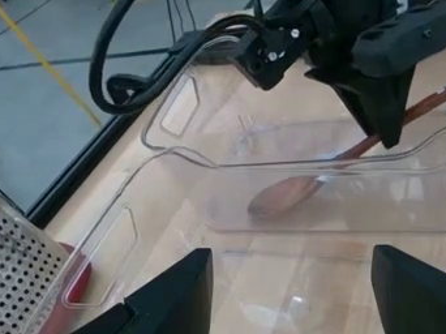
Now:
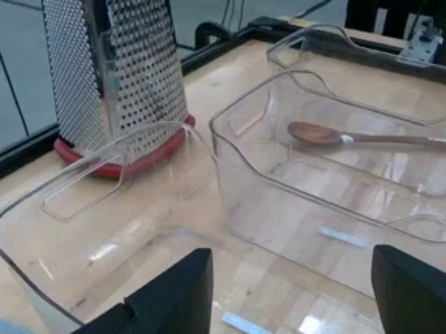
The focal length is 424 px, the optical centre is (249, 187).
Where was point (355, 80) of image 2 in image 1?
[310, 89]
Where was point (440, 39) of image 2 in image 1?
out of view
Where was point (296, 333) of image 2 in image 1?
out of view
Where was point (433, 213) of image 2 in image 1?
out of view
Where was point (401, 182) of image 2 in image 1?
hidden
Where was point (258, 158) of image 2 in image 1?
hidden
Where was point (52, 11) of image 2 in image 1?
out of view
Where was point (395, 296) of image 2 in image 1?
on the gripper
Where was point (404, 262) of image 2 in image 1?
on the gripper
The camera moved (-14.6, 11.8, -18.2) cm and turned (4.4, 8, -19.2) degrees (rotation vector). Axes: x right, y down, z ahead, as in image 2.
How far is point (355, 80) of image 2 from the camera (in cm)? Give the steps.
In image 1: (310, 89)
Lens distortion: small
Without the rotation = (310, 89) rotated by (-4.4, -8, 19.2) degrees = (274, 138)
Parallax in x = 274 - 355 = -81 px
Pixels from centre = 274 - 249 = 25 px
Depth = (focal length * move right - pixels from centre * move ahead) / parallax = (424 * (-14.6) - 25 * (-18.2)) / (-81) = (-6190.4 - (-455)) / (-81) = -5735.4 / (-81) = 70.8 cm
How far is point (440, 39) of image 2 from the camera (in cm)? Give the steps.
In image 1: out of view, so can't triangulate
Depth ~ 71.4 cm
